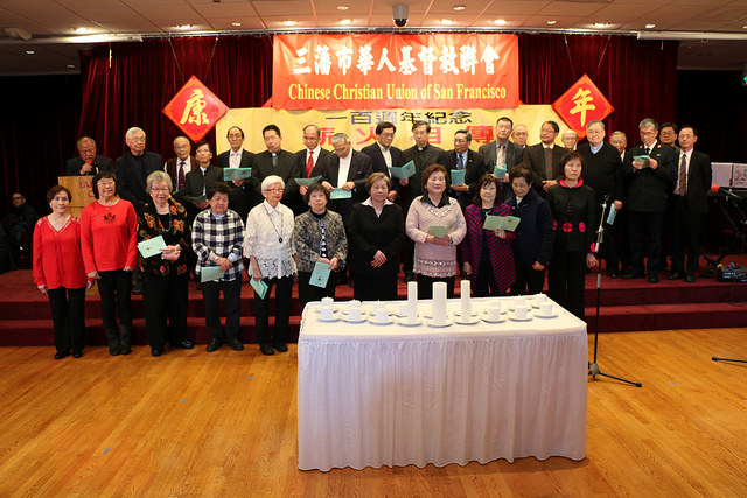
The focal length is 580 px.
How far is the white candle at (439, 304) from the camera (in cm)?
293.6
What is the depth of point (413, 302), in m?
2.963
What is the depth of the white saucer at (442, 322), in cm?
293.7
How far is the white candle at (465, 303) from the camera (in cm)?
298.8
